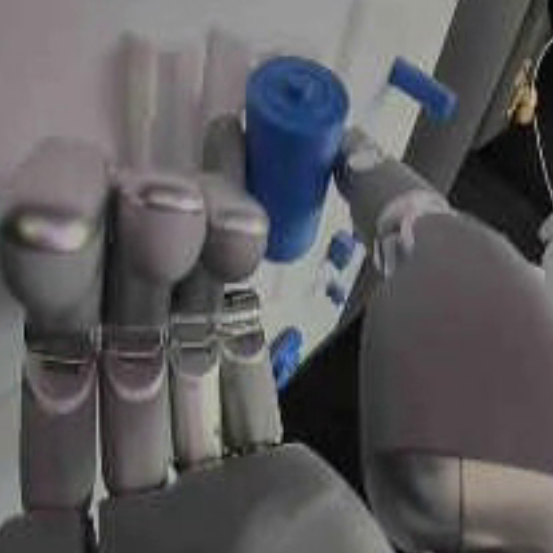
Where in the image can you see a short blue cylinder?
[292,150]

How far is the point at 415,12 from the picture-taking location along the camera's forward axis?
0.20 m

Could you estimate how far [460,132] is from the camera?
49.4 centimetres

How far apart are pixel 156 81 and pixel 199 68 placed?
17mm

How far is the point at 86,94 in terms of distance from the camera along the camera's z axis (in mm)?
92

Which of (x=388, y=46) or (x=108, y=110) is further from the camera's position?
(x=388, y=46)

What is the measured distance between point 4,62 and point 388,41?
0.655 feet

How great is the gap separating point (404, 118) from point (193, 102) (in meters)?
0.22

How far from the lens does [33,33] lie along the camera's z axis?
71 mm

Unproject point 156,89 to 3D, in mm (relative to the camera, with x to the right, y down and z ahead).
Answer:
(-40, -49, 108)

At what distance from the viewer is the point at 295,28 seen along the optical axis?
0.14 metres

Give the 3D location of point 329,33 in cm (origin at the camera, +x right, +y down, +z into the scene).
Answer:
(2.5, -9.2, 15.3)

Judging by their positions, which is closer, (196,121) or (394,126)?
(196,121)

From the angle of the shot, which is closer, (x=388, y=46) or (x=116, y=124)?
(x=116, y=124)

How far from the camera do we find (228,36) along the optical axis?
11.7cm

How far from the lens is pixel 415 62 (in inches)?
9.31

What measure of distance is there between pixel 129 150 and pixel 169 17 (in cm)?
3.9

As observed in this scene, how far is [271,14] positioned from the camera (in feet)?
0.41
